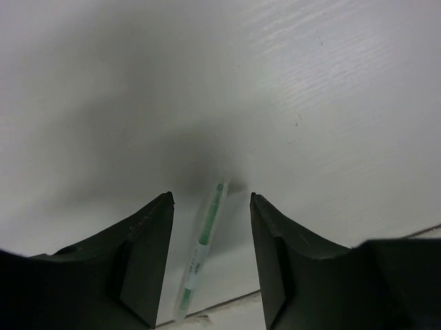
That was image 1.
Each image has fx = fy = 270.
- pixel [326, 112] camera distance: 141 mm
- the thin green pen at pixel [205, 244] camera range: 183 mm
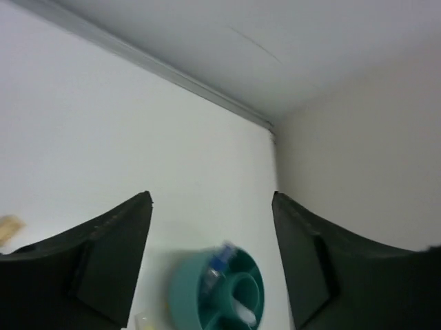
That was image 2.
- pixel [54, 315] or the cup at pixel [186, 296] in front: pixel [54, 315]
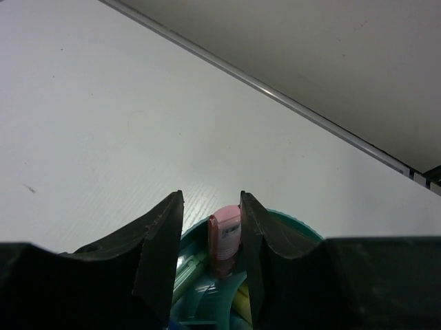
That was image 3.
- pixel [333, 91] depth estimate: 418 mm
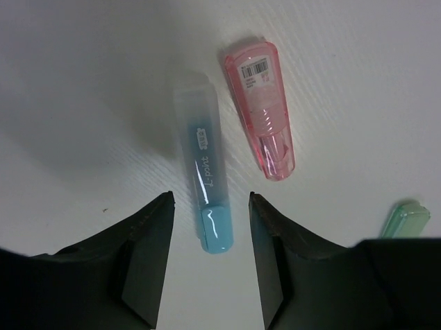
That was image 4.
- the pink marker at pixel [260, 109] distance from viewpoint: 146 mm
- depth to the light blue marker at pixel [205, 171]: 162 mm
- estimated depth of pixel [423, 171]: 204 mm
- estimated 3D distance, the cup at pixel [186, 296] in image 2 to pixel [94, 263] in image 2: 351 mm
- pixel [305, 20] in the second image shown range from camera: 533 mm
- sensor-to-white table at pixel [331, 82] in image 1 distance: 133 mm
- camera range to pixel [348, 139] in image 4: 179 mm
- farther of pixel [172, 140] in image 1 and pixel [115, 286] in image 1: pixel [172, 140] in image 1
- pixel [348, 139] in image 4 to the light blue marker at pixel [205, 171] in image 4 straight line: 97 mm
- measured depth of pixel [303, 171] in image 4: 185 mm
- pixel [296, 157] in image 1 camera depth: 155 mm
